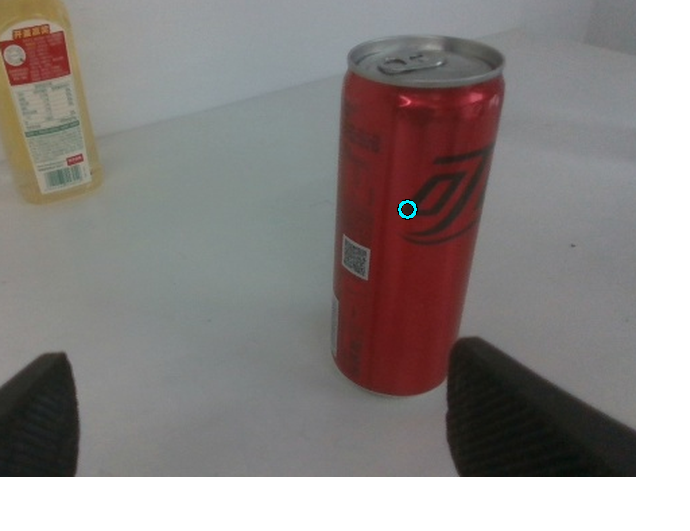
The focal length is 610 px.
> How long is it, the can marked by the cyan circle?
150 millimetres
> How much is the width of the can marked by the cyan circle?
53 millimetres
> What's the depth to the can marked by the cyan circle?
217 millimetres
